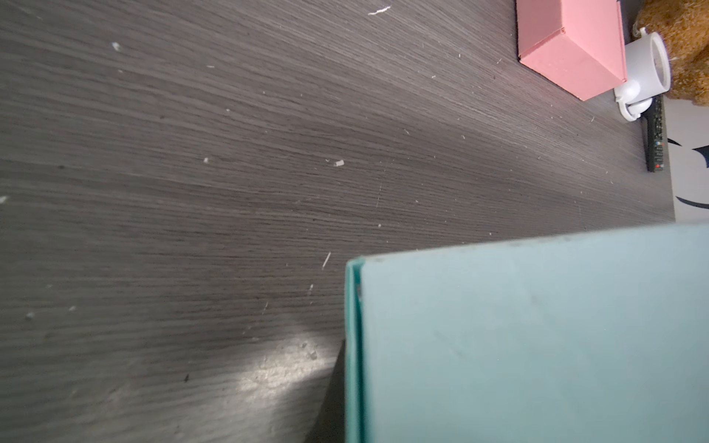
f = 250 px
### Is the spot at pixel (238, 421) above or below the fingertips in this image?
In the image, the spot at pixel (238, 421) is below the fingertips.

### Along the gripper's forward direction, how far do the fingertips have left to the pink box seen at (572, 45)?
Approximately 8.9 inches.

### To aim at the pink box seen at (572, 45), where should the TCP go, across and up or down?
Shift it 8.2 inches to the right and 4.6 inches up.

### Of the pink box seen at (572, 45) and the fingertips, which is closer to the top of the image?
The pink box seen at (572, 45) is nearer the top of the image than the fingertips.

